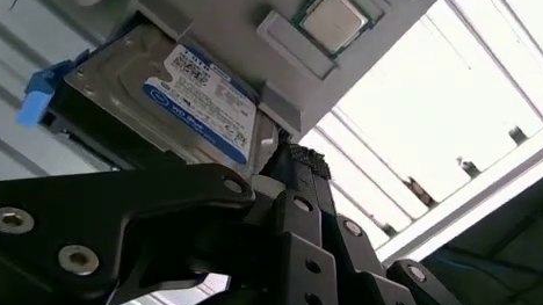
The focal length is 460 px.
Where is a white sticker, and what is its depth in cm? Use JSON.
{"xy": [201, 95], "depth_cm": 24.0}
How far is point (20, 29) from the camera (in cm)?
31.0
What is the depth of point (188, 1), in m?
0.288
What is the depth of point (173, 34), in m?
0.264
